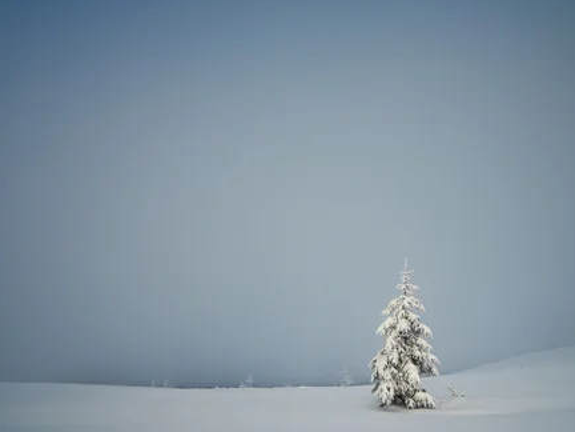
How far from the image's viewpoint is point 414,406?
26.6m

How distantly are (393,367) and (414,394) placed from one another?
5.58 feet

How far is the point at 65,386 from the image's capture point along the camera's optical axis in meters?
38.6

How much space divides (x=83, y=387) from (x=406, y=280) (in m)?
25.1

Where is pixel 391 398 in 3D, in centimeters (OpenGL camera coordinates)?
(553, -957, -2677)

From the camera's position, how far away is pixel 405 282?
29477 millimetres

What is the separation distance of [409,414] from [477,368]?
3592 centimetres

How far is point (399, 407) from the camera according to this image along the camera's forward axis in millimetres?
27546

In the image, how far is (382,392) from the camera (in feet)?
88.4

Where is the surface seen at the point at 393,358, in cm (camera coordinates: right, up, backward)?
(569, -760, -2723)

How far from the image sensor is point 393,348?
2770 centimetres

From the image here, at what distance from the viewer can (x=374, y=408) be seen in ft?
91.1

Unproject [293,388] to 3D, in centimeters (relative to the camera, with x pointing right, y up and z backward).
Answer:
(57, -1449, -4297)

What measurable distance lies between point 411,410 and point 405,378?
161 cm

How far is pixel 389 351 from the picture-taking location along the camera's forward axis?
27.7 m

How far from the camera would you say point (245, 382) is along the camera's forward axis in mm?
62272
